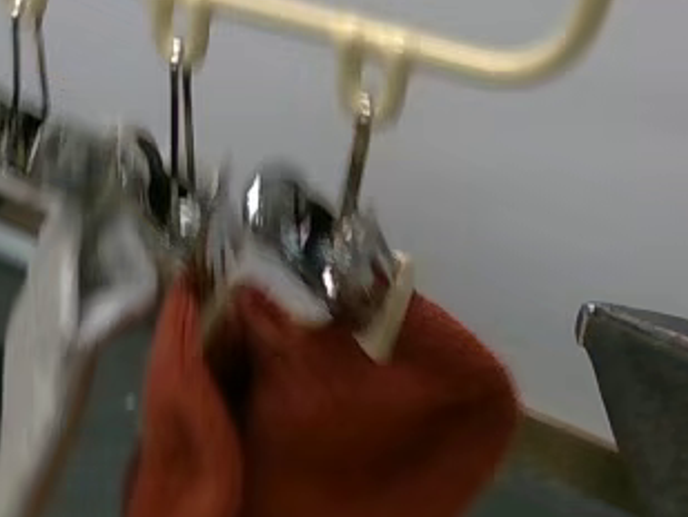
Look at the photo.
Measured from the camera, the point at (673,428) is 9.2 cm away.
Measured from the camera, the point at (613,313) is 10.6 cm away.
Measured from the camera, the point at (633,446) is 10.1 cm away.
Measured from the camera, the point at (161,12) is 22.4 cm away.
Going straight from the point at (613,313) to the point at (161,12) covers 15.9 cm.
